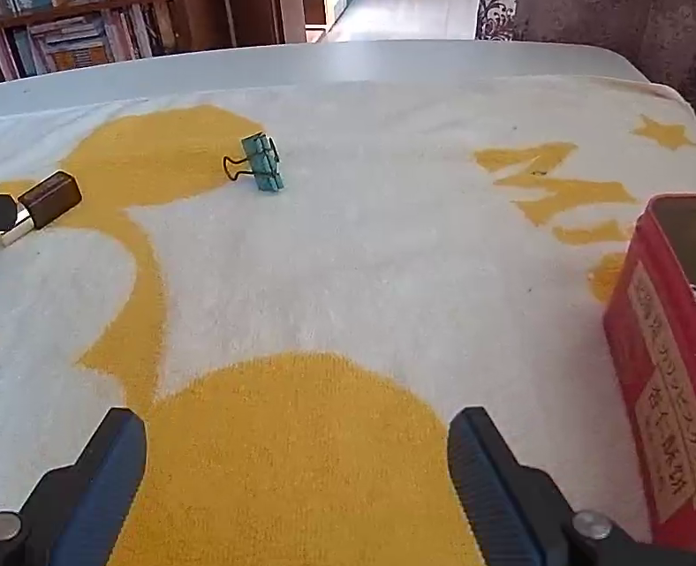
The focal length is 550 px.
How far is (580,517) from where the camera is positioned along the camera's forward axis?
77 millimetres

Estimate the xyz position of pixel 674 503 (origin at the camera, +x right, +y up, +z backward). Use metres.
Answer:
(0.102, -0.067, -0.135)

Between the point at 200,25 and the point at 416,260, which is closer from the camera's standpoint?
the point at 416,260

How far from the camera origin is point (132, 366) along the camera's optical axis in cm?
21.1

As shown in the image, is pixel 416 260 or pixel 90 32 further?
pixel 90 32

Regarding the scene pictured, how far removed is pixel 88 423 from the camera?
0.19 m

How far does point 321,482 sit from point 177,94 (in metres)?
0.37

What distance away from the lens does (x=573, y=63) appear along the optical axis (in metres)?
0.45

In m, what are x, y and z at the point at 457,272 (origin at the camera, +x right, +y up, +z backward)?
(0.050, 0.005, -0.244)

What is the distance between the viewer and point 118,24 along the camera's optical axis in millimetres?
1300

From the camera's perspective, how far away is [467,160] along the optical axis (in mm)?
315

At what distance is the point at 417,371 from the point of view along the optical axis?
0.20m

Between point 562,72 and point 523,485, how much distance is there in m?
0.44

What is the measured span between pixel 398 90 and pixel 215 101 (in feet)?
0.47

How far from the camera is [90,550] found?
0.07 m

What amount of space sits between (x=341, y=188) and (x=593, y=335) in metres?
0.16

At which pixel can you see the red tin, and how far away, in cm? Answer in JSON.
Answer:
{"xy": [686, 398], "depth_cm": 13.8}

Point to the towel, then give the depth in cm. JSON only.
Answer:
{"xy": [351, 292], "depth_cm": 23.8}

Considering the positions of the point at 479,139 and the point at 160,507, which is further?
the point at 479,139
